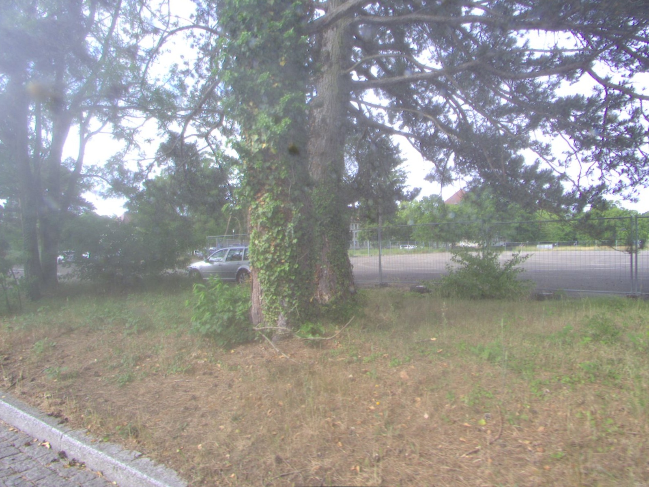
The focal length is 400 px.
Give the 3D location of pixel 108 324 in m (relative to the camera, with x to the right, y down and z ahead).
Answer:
(-3.23, 1.17, 6.07)

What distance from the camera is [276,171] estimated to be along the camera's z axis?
4.63 metres

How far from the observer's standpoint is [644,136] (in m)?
6.74

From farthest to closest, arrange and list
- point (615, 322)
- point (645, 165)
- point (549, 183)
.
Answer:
1. point (549, 183)
2. point (645, 165)
3. point (615, 322)

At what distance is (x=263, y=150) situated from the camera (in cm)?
460

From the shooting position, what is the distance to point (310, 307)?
4.85m

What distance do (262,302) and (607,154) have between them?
723 centimetres

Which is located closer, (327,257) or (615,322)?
(615,322)

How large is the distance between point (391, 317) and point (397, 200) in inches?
358

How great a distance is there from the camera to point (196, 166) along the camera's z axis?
437 inches

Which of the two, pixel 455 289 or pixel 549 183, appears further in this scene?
pixel 455 289

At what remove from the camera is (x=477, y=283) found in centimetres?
961

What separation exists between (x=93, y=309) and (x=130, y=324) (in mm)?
1812

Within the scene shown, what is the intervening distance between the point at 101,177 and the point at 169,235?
3.87 m

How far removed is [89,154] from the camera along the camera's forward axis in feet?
44.9

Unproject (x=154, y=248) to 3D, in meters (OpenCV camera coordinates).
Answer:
(-4.58, 0.13, 10.94)

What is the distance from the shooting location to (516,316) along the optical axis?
6.18 meters

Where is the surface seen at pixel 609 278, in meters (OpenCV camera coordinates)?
(11.18, 1.32, 15.20)

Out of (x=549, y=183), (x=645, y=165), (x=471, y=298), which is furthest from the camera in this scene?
(x=471, y=298)

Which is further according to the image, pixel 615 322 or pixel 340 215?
pixel 340 215

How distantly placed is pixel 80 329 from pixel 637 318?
8431 mm

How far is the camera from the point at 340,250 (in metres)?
6.92

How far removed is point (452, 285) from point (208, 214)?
774 cm
